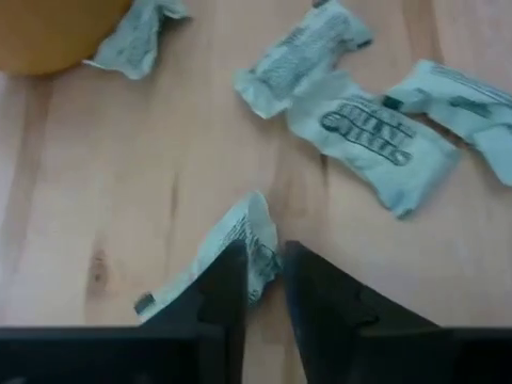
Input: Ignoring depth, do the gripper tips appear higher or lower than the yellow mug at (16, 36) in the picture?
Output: Lower.
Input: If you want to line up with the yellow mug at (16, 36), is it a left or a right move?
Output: Left.
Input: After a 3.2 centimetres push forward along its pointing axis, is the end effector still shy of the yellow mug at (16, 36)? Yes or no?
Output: Yes.
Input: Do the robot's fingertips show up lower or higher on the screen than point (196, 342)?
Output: Higher.
